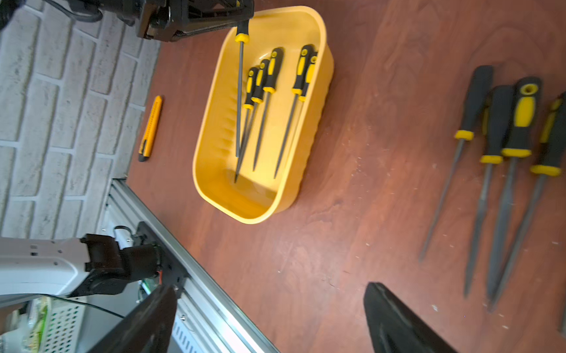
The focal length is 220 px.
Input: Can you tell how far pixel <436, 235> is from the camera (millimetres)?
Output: 222 millimetres.
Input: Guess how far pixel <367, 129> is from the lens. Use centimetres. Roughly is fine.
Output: 26 centimetres.
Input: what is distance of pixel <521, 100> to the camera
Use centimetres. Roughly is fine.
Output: 19 centimetres.
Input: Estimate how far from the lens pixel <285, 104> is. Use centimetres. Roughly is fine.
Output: 32 centimetres.
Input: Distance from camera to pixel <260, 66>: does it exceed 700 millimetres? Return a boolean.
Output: False
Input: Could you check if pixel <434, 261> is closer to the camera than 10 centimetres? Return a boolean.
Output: False
